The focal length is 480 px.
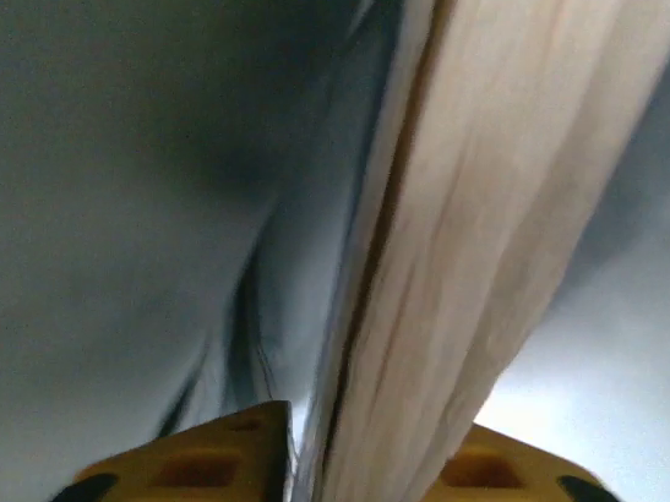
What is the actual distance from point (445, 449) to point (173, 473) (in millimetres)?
41

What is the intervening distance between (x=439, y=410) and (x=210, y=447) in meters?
0.036

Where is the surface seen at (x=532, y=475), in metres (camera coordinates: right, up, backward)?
(0.027, -0.031, -0.066)

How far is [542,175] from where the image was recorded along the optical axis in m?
0.051

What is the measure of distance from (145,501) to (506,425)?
10.3 centimetres

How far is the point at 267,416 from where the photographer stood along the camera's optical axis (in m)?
0.083

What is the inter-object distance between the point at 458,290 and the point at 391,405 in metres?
0.015

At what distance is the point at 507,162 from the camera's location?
0.050m

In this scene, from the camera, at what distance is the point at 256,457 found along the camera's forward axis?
0.231 feet

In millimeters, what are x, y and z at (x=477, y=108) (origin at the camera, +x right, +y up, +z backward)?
(14, 14, -48)

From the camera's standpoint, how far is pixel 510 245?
0.053 meters

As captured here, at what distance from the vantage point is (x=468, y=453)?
0.237ft

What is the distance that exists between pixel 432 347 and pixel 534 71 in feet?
0.101

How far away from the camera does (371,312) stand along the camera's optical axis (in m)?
0.052

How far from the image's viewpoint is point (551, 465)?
6.7 cm

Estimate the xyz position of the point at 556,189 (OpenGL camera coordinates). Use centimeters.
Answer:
(2.4, 0.7, -5.3)

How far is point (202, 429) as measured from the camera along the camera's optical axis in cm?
7.8
